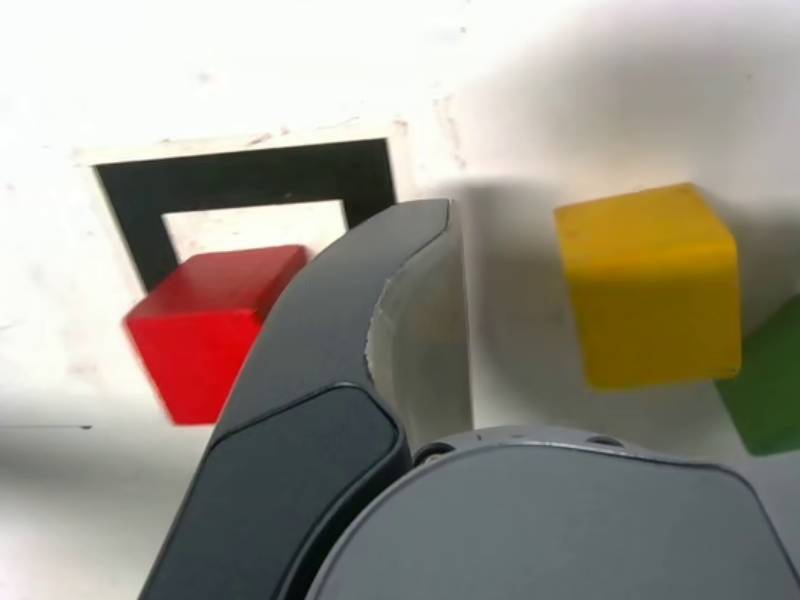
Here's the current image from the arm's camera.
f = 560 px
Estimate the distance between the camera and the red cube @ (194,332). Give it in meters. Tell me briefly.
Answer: Estimated at 0.156 m.
